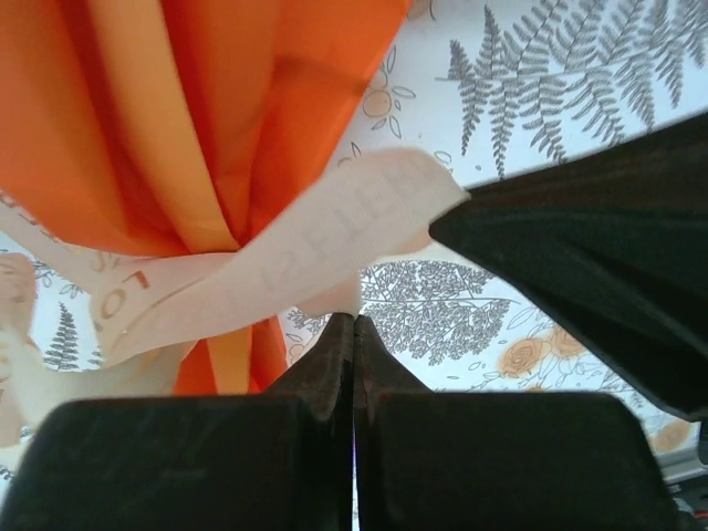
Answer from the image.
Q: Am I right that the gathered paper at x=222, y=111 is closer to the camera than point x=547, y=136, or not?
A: yep
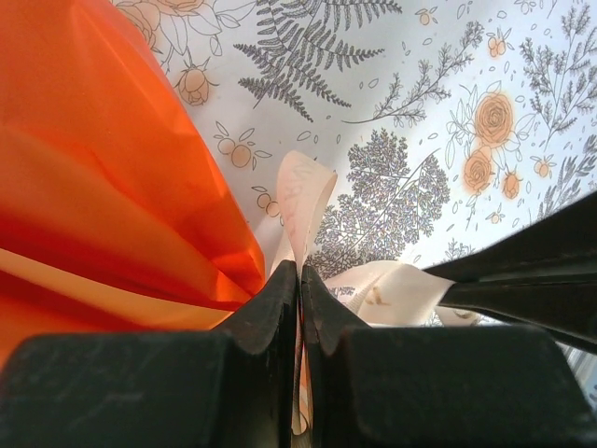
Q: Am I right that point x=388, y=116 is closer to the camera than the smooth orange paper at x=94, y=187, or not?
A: nope
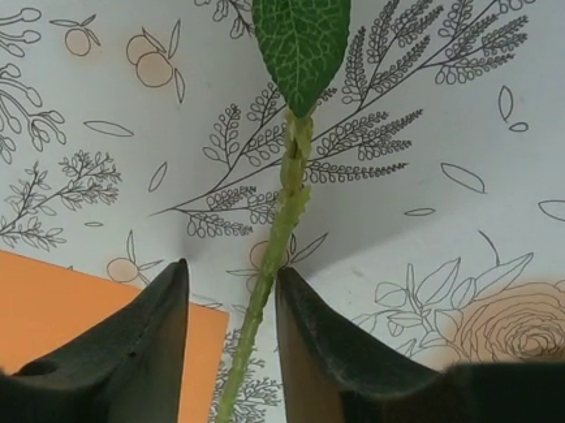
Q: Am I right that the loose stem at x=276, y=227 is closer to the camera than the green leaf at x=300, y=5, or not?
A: nope
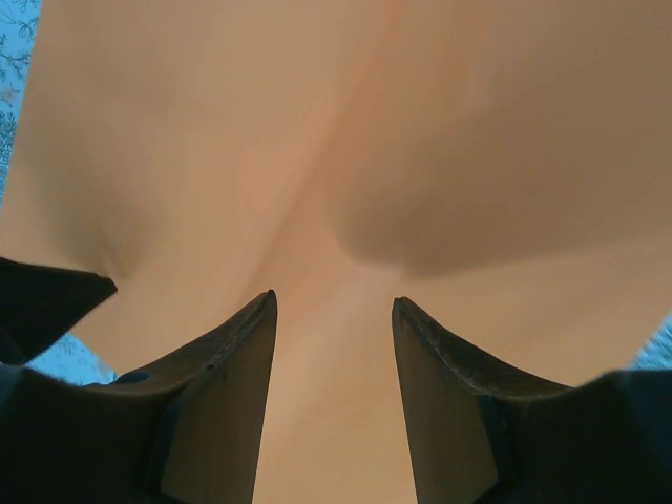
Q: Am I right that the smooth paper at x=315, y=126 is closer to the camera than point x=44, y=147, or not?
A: yep
